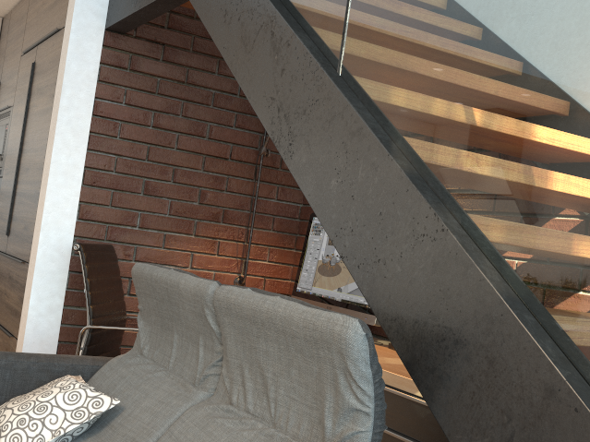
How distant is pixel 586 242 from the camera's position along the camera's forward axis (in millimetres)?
1328

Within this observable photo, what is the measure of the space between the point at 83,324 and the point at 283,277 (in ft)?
3.62

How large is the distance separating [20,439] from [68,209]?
6.01ft

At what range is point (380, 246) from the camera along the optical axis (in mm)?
1730

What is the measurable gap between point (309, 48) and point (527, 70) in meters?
0.76

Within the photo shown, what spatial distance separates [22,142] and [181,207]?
1.02 meters

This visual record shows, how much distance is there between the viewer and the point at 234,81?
13.8 ft

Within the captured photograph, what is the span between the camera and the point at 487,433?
140 centimetres

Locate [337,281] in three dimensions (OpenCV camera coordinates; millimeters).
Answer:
(192, 276, 3714)

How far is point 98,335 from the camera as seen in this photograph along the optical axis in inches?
138

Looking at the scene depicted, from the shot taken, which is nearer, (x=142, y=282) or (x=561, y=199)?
(x=561, y=199)

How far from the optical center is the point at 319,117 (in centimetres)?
202

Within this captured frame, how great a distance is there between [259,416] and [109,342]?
6.60 feet

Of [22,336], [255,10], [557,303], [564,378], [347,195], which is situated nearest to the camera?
[564,378]

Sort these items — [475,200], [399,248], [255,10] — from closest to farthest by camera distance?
1. [475,200]
2. [399,248]
3. [255,10]

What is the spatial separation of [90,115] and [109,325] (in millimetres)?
999

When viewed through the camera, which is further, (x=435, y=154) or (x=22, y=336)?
(x=22, y=336)

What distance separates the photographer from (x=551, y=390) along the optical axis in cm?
129

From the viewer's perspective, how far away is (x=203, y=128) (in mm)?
4147

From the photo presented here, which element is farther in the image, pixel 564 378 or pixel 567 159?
pixel 567 159

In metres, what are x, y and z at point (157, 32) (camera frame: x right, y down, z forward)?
(-0.68, -0.93, 4.00)

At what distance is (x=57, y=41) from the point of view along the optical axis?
4.00 meters

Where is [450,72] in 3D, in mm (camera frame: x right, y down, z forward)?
(317, -304, 1682)
